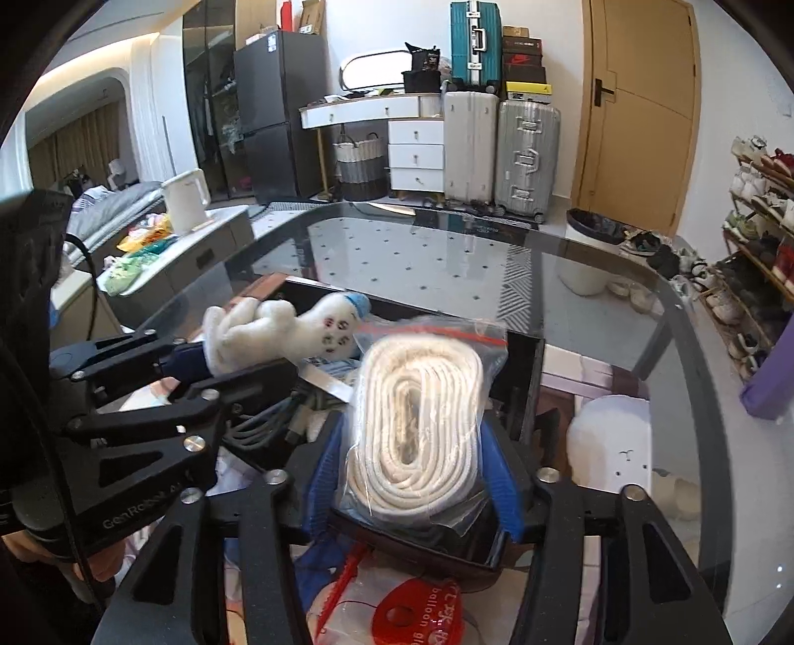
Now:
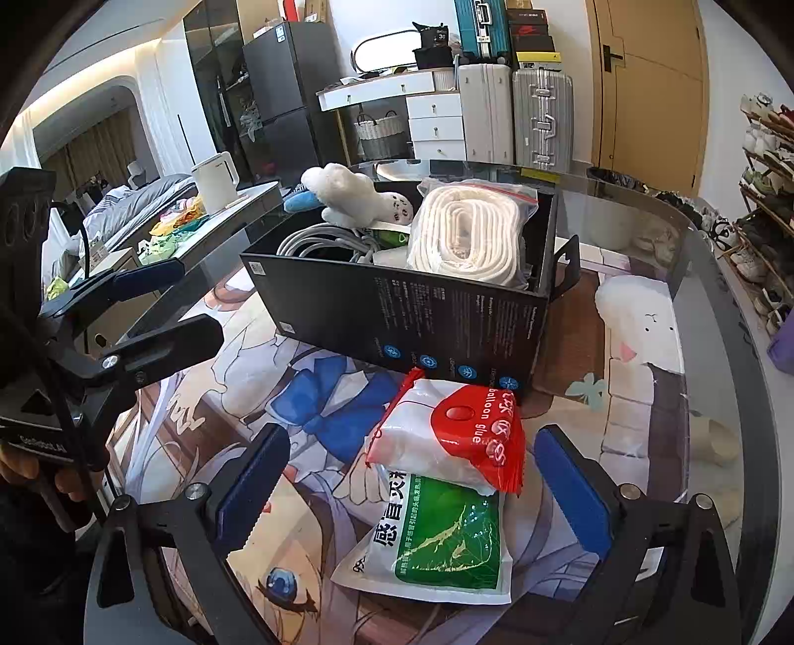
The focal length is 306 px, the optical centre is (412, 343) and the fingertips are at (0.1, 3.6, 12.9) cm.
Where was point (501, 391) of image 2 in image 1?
[444, 592]
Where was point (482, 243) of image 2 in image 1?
[430, 444]
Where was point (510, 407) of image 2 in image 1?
[451, 613]
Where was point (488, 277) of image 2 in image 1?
[437, 502]
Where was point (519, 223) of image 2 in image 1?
[482, 390]
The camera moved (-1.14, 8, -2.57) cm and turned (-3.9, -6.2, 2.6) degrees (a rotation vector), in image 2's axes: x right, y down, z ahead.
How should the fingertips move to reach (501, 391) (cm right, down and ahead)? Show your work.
Same point in image 1: (444, 592)
Lens distortion: too large to triangulate
Estimated depth: about 13.3 cm
Right of the camera: about 4.0 cm
Down from the camera: about 2.2 cm
Offset = (right, down, depth) - fingertips = (4.0, 2.2, 13.3) - (0.1, 3.6, 12.9) = (3.9, -1.4, 0.4) cm
Is that point where the fingertips would close? maybe
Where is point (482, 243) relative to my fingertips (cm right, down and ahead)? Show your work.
Same point in image 1: (430, 444)
Lens distortion: small
Without the rotation = (430, 444) rotated by (3.9, 6.2, -2.6) degrees = (467, 421)
Parallax in y = 421 - 243 = 178 px
Pixels from centre = 421 - 343 = 78 px
Depth = (focal length * move down - pixels from centre * move ahead) / parallax = (306 * 8 - 78 * (-2.57)) / 178 = (2448 - (-200.46)) / 178 = 2648.46 / 178 = 14.9 cm
Right of the camera: about 3.6 cm
Down from the camera: about -5.2 cm
Offset = (right, down, depth) - fingertips = (3.6, -5.2, 14.9) - (0.1, 3.6, 12.9) = (3.5, -8.8, 2.0) cm
Is that point where the fingertips would close? no
